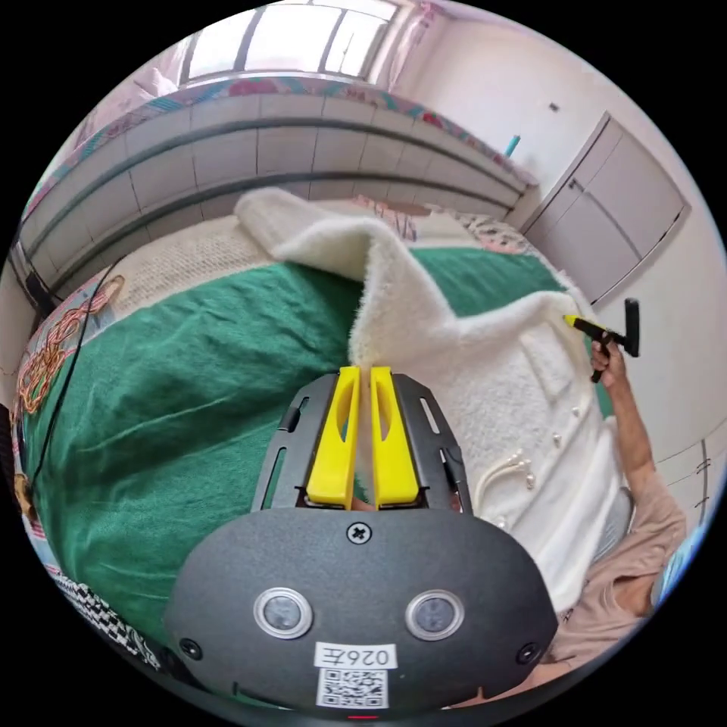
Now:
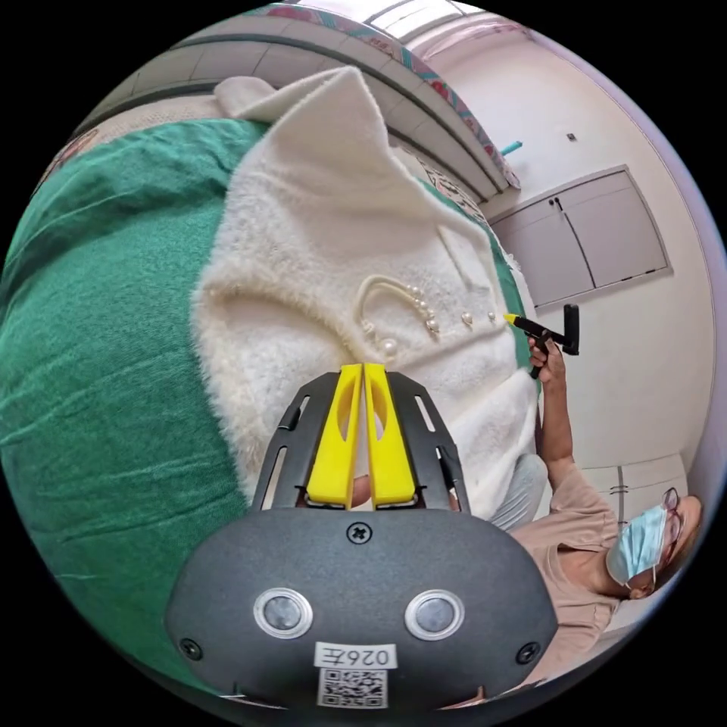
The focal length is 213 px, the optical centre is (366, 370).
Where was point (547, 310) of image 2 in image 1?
[604, 304]
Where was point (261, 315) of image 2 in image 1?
hidden
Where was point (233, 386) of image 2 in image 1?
hidden
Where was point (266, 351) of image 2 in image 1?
hidden
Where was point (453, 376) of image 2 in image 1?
[541, 465]
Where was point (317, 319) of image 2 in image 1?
hidden
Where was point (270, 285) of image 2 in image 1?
hidden
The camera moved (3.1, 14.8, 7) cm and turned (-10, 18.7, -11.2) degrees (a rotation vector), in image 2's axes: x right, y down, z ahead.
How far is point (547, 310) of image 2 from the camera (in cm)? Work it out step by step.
Match in image 1: (604, 304)
Lens distortion: too large to triangulate
Estimated depth ≈ 180.2 cm
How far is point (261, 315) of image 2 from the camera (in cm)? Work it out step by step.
Match in image 1: hidden, so can't triangulate
Estimated depth ≈ 15.4 cm
